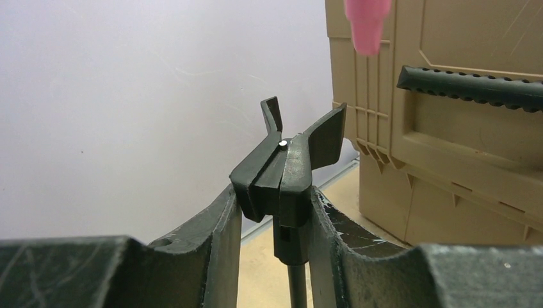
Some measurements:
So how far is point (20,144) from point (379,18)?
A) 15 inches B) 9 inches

A

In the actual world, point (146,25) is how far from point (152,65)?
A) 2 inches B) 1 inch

A

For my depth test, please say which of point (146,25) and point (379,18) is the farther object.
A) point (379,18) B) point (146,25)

B

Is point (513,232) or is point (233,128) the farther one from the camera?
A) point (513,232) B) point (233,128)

B

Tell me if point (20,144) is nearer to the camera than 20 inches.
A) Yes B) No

A

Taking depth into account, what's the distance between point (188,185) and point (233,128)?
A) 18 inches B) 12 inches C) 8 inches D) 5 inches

D

